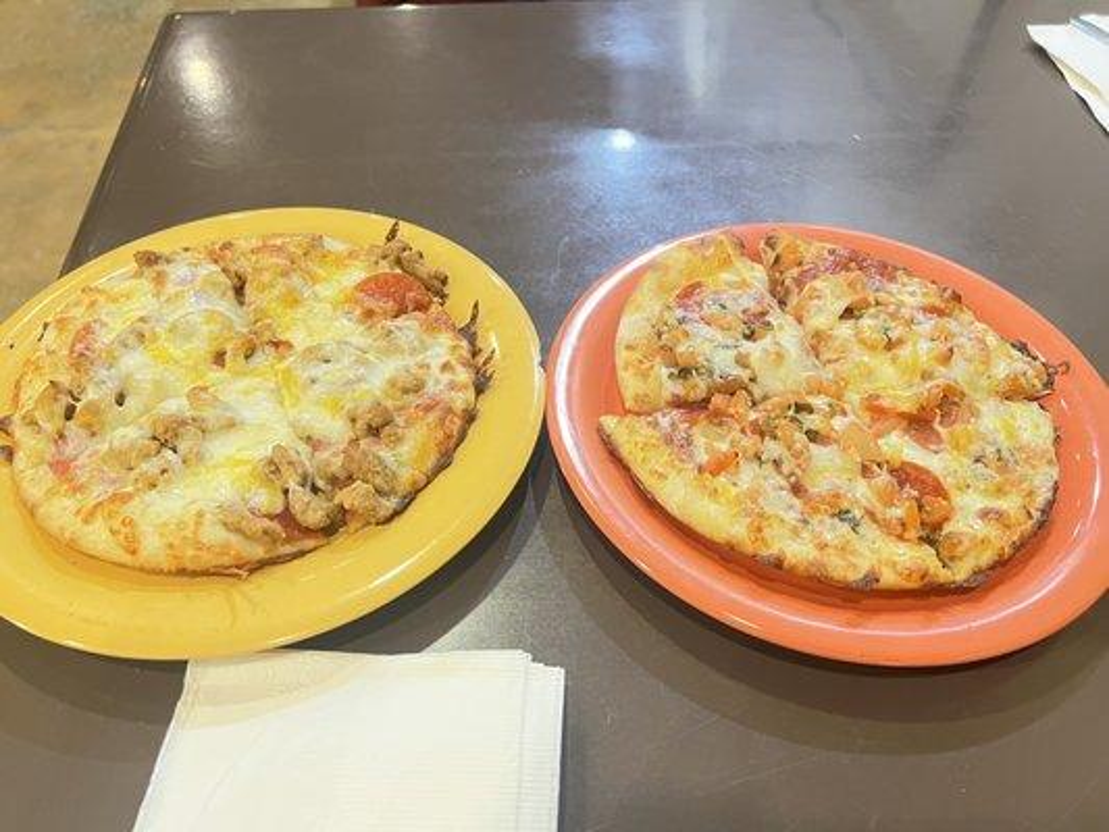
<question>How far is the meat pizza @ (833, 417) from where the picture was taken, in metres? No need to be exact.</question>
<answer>It's roughly 0.59 metres from the lens.</answer>
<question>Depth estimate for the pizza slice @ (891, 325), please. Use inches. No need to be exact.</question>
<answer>About 24 inches from the camera.</answer>
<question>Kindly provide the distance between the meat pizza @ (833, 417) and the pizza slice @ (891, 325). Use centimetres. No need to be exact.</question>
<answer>I get 6 centimetres.</answer>
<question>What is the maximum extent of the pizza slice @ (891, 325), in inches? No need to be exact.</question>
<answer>5 inches or so.</answer>
